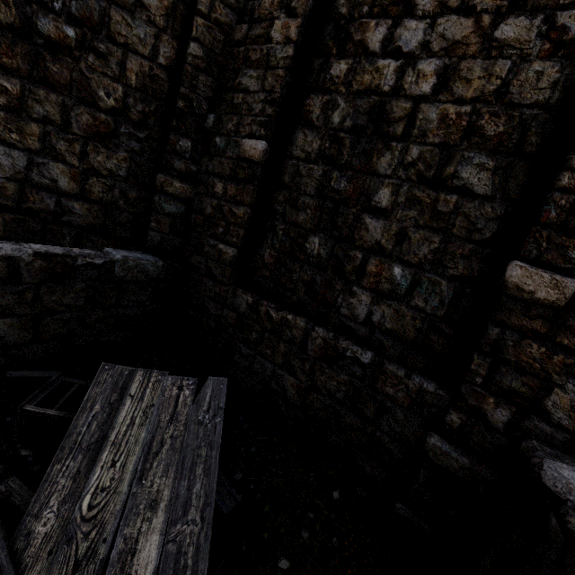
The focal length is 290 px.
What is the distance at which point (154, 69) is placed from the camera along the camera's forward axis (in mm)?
4531

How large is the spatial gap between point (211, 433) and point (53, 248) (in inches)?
121

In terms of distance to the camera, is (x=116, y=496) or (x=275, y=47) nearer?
(x=116, y=496)

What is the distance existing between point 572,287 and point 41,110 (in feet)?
22.5

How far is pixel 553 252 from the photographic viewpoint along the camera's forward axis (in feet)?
8.69

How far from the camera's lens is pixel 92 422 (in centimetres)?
287

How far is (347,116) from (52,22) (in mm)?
4267

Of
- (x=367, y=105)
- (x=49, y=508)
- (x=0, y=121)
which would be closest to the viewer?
(x=49, y=508)

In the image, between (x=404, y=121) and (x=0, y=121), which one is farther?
(x=0, y=121)

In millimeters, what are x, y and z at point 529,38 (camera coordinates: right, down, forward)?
(2502, -2576, 2971)

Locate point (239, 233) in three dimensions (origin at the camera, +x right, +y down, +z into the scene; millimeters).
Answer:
(-765, -865, 4574)

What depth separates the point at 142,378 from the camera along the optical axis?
3.25 metres

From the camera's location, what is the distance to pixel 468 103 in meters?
3.24

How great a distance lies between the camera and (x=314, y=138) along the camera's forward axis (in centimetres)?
420

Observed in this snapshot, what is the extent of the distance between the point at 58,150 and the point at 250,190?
300cm

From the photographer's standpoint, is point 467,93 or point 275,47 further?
point 275,47

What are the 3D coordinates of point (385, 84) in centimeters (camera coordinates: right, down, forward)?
(126, -260, 368)

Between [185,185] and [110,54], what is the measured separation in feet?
6.71

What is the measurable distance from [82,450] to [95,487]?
38 centimetres

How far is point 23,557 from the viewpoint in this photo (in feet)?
6.93

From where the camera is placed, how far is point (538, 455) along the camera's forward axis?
2.49 metres

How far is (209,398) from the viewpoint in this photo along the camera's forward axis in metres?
3.23

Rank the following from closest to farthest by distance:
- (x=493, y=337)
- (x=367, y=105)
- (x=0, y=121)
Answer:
(x=493, y=337)
(x=367, y=105)
(x=0, y=121)
